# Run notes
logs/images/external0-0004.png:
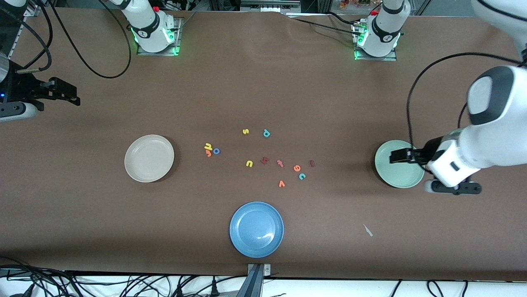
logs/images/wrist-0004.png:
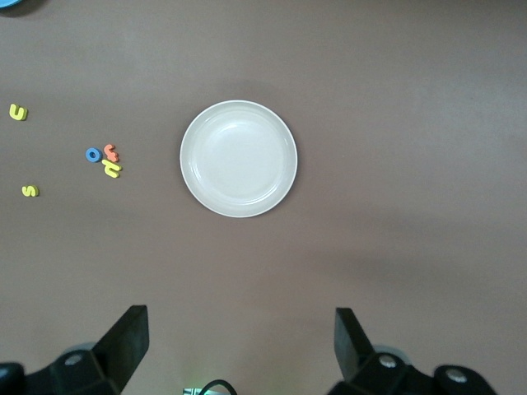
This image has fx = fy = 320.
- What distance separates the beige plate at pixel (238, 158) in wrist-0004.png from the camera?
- 55.7 cm from the camera.
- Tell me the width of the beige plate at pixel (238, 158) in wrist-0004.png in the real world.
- It measures about 20.0 cm.
